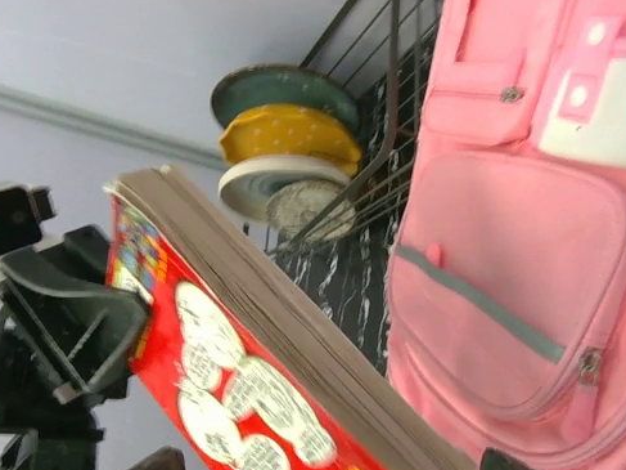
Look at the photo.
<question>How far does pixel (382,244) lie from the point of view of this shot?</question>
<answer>Around 22.9in.</answer>
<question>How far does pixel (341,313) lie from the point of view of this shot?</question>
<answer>Around 25.2in.</answer>
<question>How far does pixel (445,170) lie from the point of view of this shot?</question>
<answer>Around 13.7in.</answer>
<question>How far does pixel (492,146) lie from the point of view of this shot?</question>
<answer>Around 12.7in.</answer>
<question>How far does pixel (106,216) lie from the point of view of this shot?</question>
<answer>Around 33.6in.</answer>
